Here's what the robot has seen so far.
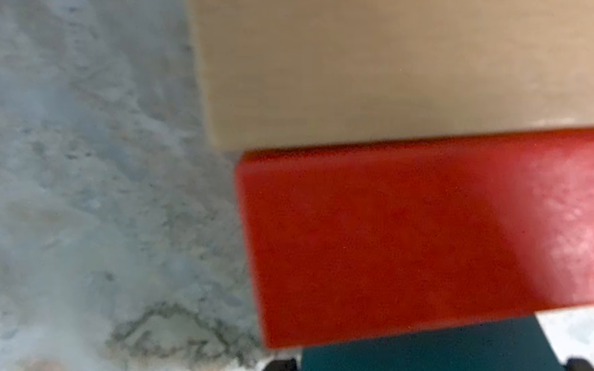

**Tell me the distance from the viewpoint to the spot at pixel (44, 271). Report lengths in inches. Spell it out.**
four inches

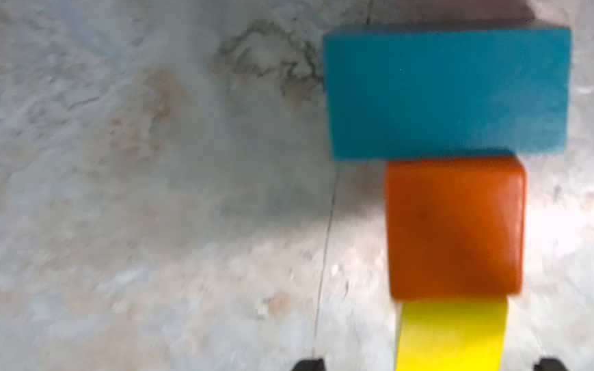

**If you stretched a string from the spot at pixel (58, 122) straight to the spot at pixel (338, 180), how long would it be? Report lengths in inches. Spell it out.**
three inches

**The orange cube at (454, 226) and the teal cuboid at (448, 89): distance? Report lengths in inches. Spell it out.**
one inch

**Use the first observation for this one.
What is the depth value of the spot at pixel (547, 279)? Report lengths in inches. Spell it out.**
three inches

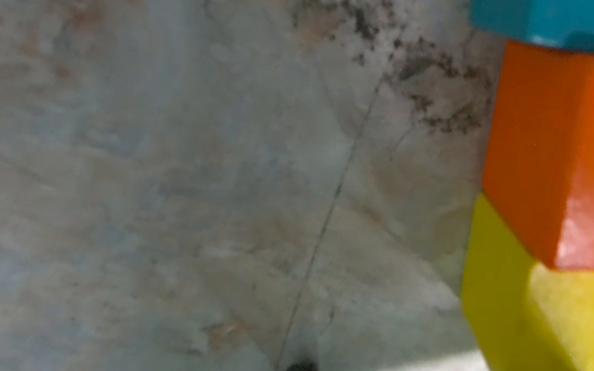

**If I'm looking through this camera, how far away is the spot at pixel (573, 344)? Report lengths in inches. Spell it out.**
three inches

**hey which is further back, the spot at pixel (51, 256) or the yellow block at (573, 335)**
the spot at pixel (51, 256)

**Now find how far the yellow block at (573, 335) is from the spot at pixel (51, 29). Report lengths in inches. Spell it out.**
four inches

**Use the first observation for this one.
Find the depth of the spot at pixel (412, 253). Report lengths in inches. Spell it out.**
three inches

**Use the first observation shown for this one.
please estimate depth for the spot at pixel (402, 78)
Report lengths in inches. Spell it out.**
two inches

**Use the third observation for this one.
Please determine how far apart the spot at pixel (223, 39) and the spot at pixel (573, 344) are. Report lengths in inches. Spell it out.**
three inches

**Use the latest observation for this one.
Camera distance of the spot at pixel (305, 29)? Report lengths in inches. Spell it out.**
three inches

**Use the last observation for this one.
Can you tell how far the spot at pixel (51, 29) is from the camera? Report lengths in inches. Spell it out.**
three inches

